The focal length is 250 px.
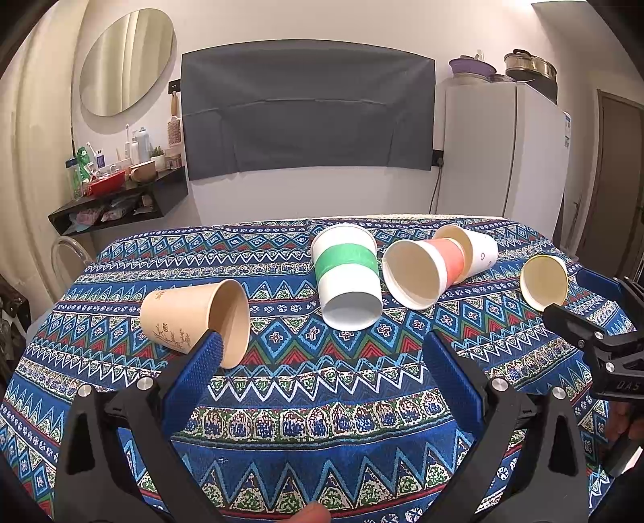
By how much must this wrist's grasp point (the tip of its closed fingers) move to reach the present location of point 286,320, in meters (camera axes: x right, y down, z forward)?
(-0.034, 0.021, 0.104)

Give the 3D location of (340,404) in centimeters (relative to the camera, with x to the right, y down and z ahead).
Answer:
(1.4, 10.1, 15.7)

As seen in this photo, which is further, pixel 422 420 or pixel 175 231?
pixel 175 231

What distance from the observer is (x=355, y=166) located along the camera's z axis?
3.456 ft

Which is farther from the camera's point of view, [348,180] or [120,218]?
[348,180]

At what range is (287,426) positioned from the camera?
0.461 ft

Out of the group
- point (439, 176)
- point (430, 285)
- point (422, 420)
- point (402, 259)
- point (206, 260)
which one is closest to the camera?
point (422, 420)

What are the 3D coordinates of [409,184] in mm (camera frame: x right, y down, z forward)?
(435, -392, 1138)

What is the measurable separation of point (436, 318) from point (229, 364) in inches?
8.04

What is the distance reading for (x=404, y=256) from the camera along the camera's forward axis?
24.7 centimetres

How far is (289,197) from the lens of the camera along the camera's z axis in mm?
1078

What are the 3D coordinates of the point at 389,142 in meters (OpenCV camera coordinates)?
(0.311, -0.553, 1.014)

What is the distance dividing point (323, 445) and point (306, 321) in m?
0.124

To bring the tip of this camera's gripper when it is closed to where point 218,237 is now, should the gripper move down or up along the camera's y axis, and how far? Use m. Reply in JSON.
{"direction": "up", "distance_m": 0.077}

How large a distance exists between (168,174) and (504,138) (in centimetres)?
129.5

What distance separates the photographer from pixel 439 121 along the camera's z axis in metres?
0.993

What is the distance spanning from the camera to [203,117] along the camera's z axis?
2.696 feet

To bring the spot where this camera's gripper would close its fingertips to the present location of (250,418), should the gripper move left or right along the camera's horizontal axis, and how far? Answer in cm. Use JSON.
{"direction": "left", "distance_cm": 5.0}

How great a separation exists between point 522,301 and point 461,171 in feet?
3.141

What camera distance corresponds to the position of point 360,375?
18.0cm

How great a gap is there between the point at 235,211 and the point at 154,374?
3.260 ft

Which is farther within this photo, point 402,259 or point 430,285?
point 402,259

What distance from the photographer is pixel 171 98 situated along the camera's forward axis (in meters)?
0.744

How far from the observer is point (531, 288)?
243 millimetres

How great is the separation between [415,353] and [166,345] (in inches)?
8.45

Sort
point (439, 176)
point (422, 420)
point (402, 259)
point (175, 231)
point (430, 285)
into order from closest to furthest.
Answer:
point (422, 420) < point (430, 285) < point (402, 259) < point (175, 231) < point (439, 176)

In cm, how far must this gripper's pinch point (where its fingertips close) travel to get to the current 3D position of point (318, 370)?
7.3
